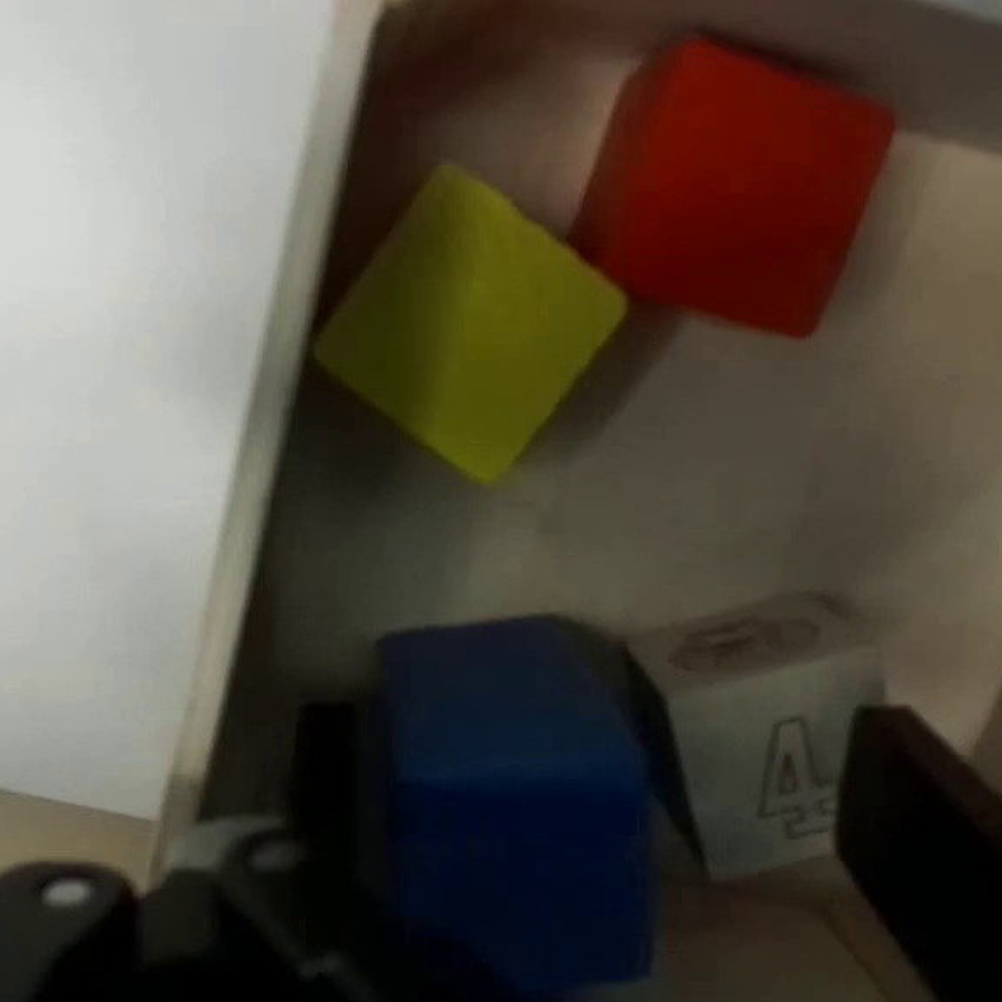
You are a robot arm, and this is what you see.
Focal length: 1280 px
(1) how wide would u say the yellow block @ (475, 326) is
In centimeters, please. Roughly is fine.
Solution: About 3 centimeters
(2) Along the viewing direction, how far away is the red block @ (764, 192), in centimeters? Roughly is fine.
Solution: About 16 centimeters
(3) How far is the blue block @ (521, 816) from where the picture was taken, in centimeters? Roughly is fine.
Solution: About 15 centimeters
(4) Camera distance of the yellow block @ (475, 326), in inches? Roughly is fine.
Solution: About 6 inches
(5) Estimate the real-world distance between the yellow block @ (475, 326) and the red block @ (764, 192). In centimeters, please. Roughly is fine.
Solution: About 4 centimeters
